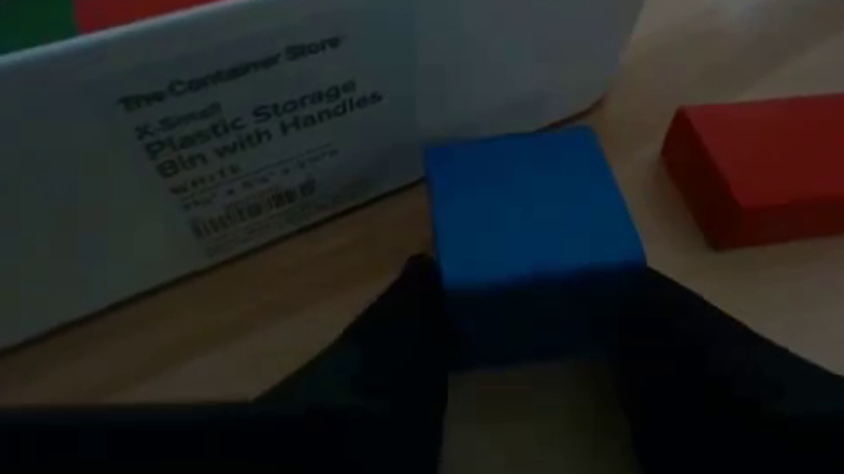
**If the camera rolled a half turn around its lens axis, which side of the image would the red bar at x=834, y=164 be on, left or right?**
left

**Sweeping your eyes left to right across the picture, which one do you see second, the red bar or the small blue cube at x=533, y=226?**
the red bar

